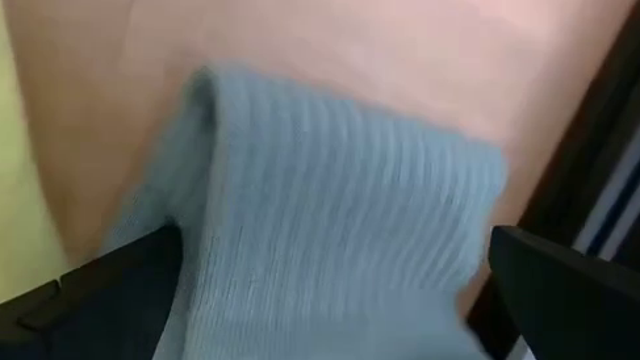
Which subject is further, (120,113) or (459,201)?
(459,201)

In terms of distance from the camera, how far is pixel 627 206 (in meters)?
0.163

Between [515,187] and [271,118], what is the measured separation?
10.0cm

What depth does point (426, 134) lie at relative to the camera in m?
0.129

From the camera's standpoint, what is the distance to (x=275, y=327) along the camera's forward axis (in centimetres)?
12.4

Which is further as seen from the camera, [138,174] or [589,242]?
[589,242]

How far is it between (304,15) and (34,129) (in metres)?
0.072

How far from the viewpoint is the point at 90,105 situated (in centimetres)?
9.7

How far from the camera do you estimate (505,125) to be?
0.148 m

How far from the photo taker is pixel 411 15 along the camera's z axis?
123mm

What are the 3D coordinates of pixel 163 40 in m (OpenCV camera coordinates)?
(-0.038, -0.034, 0.099)

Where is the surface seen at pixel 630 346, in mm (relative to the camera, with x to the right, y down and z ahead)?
(49, 27, 71)

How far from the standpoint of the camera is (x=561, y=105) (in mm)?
155

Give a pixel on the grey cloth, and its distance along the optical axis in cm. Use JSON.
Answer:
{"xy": [329, 195], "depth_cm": 11.6}

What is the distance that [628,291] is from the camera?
0.239 feet

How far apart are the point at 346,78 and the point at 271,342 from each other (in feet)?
0.263

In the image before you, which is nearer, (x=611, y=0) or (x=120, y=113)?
(x=120, y=113)

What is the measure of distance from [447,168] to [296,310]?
6.2cm
